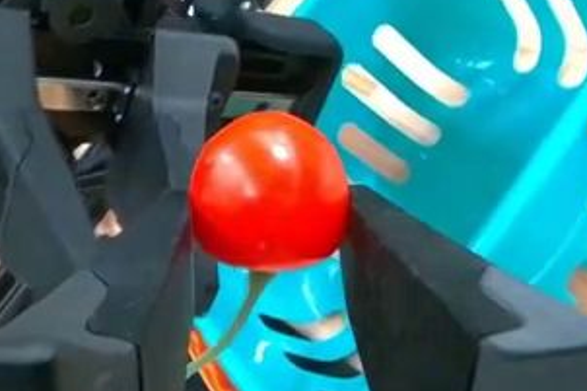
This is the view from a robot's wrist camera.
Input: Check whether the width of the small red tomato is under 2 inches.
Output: Yes.
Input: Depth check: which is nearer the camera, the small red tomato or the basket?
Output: small red tomato
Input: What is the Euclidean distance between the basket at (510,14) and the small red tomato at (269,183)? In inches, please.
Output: 10.5
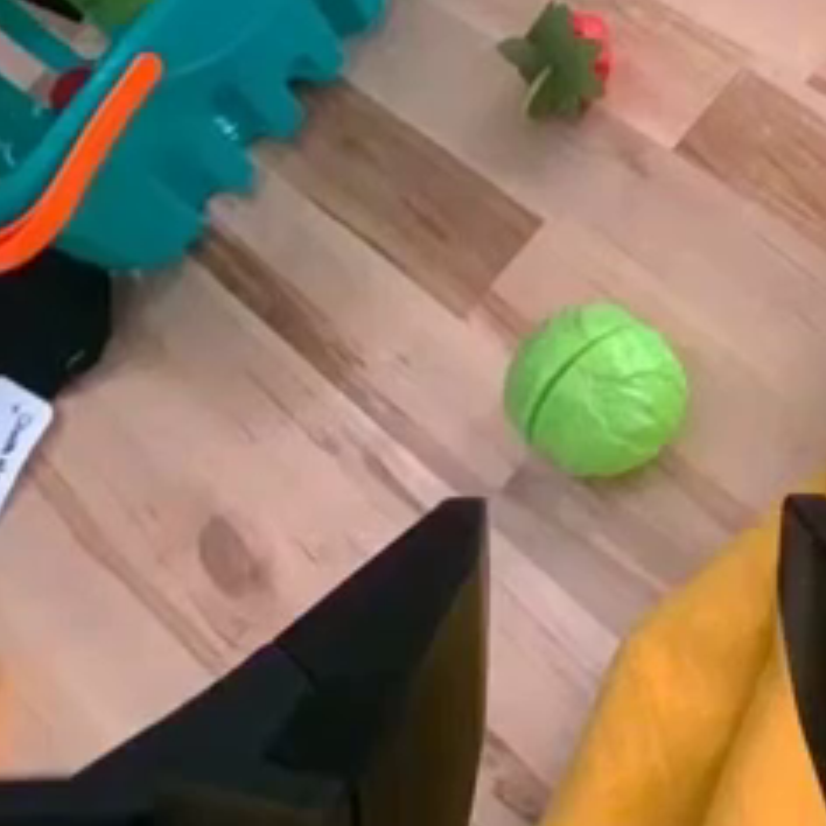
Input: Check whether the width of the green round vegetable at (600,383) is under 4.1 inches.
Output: Yes.
